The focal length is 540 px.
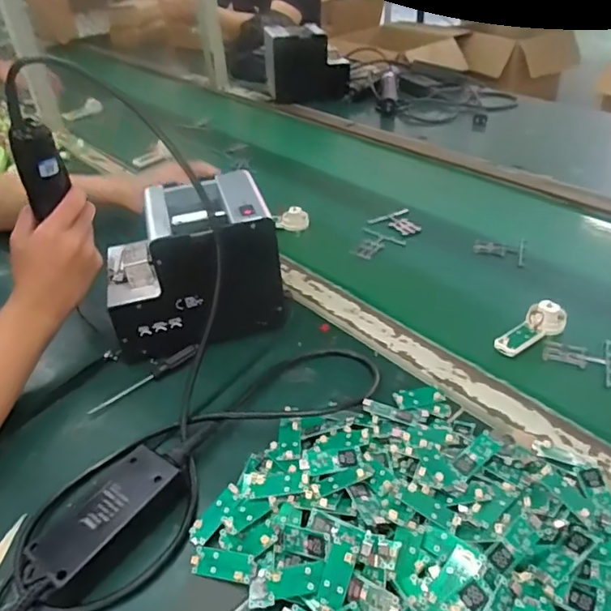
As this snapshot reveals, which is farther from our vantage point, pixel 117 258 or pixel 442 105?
pixel 442 105

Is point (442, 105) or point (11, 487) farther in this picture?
point (442, 105)

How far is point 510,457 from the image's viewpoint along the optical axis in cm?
43.5

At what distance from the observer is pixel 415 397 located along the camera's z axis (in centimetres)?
51.2

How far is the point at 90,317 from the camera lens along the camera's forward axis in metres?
0.655

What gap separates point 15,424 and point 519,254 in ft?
2.046

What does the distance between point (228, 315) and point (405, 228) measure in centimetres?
33.6

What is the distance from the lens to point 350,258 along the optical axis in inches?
28.68

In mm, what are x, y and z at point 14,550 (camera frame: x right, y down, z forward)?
(-229, 194, 424)

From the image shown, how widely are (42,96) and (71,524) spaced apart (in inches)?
38.92

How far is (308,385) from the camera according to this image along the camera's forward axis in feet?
1.762

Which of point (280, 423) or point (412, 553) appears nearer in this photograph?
point (412, 553)

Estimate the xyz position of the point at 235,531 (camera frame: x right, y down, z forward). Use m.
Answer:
(-0.053, 0.170, 0.405)

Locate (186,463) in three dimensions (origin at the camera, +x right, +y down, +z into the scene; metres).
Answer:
(-0.102, 0.136, 0.463)

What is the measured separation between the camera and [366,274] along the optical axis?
2.310 ft

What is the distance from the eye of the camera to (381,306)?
2.138 ft

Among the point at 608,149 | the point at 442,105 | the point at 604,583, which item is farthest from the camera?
the point at 442,105

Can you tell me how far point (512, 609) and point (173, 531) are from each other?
0.823 feet

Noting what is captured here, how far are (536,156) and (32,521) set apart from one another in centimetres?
100.9

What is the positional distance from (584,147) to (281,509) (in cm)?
92.8

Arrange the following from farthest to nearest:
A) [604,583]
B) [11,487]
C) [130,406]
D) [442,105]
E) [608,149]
[442,105] > [608,149] > [130,406] > [11,487] > [604,583]

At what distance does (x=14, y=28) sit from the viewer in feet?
3.382

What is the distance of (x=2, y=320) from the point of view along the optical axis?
51.8 centimetres
